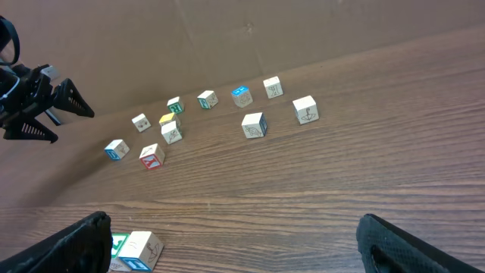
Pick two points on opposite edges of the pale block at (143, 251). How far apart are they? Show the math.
Real size ≈ 4.0 cm
Endpoints: (125, 242), (157, 258)
Size in the image = sqrt((157 - 125)^2 + (258 - 242)^2) = 36 px
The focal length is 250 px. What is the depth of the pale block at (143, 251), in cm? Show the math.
Depth = focal length * real size / size in the image = 250 * 4.0 / 36 = 27.8 cm
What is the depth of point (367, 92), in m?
0.393
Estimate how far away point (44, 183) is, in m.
0.551
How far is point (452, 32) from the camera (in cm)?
45.1
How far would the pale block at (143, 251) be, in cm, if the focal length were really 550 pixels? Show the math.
Depth = focal length * real size / size in the image = 550 * 4.0 / 36 = 61.1 cm
